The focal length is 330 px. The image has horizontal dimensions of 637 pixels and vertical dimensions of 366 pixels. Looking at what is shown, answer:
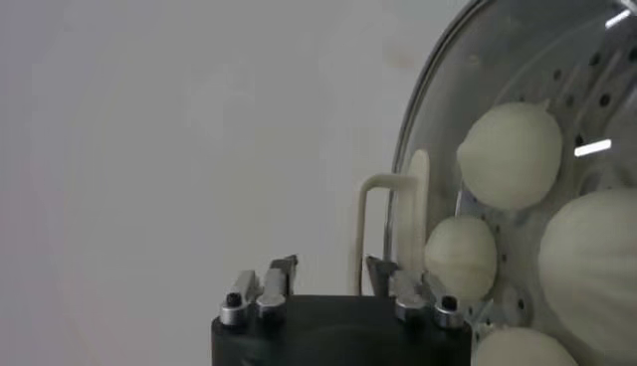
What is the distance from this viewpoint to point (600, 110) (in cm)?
19.2

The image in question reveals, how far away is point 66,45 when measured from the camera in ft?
1.801

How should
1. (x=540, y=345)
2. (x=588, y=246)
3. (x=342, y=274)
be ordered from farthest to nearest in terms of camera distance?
(x=342, y=274) → (x=540, y=345) → (x=588, y=246)

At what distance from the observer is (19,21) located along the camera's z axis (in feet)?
1.819

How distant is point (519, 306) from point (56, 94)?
2.289 ft

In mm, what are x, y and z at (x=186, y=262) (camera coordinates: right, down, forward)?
(-202, 118, 494)

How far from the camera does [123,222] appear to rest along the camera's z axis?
0.505m

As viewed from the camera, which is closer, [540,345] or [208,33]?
[540,345]

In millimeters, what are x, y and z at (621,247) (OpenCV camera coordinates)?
(120, 25, 129)

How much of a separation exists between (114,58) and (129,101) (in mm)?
84

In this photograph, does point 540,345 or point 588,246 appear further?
point 540,345

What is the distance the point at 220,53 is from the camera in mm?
546

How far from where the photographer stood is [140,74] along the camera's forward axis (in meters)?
0.544

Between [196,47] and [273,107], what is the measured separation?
0.167 metres

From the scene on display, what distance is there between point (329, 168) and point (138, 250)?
32.0 centimetres

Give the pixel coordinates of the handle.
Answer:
[416, 219]

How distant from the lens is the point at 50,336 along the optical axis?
473mm

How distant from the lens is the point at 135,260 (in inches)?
19.44
